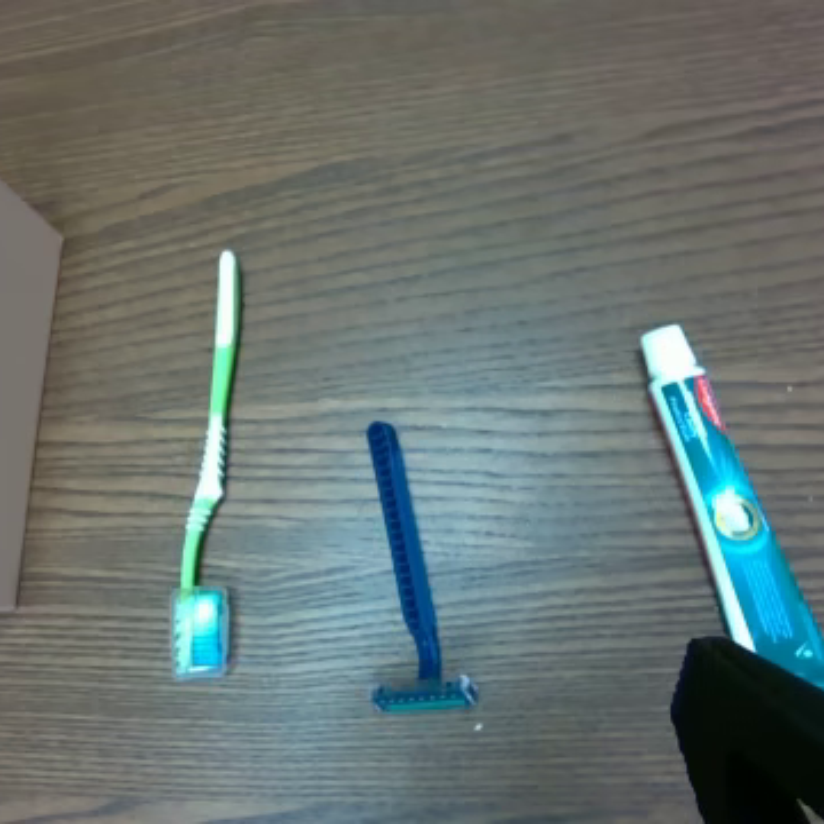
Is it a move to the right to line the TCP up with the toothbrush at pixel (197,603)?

No

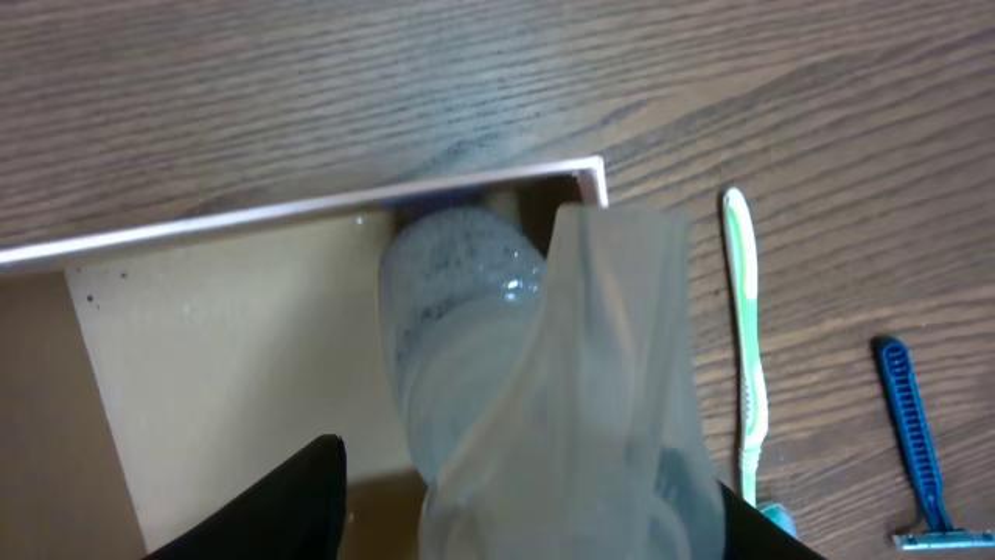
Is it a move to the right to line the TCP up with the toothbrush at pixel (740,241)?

Yes

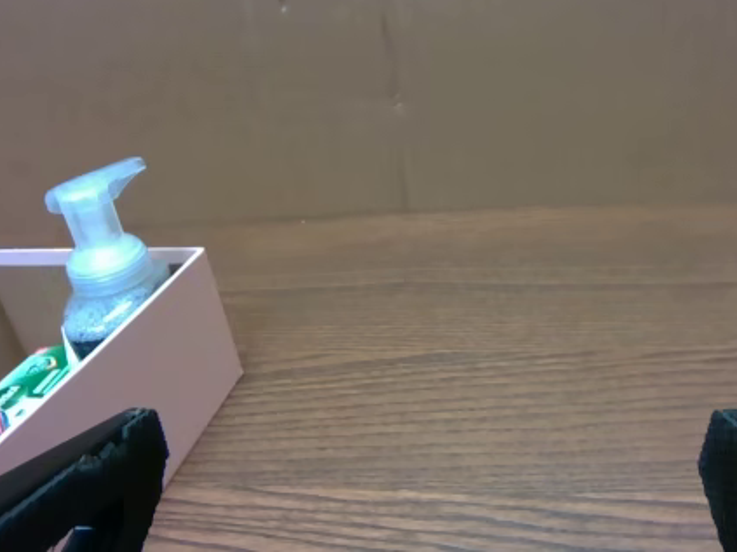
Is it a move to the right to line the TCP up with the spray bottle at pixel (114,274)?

No

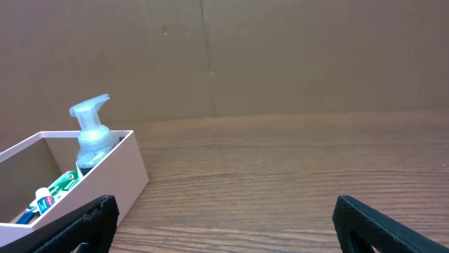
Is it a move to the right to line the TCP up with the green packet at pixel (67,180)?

No

